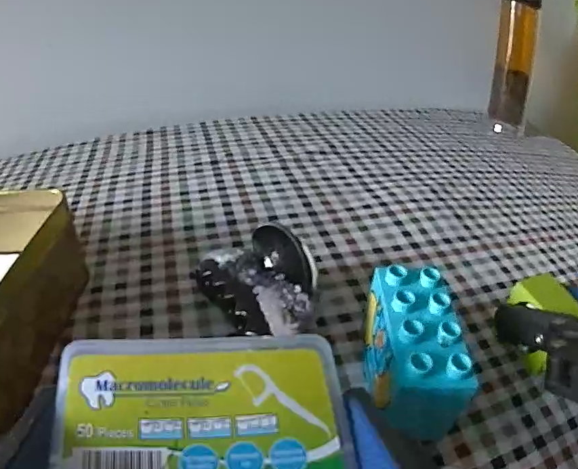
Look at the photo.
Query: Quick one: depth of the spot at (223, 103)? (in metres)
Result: 0.432 m.
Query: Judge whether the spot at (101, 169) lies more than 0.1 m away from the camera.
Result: Yep.
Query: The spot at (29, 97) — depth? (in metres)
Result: 0.349 m.
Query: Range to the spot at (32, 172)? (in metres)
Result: 0.325 m.
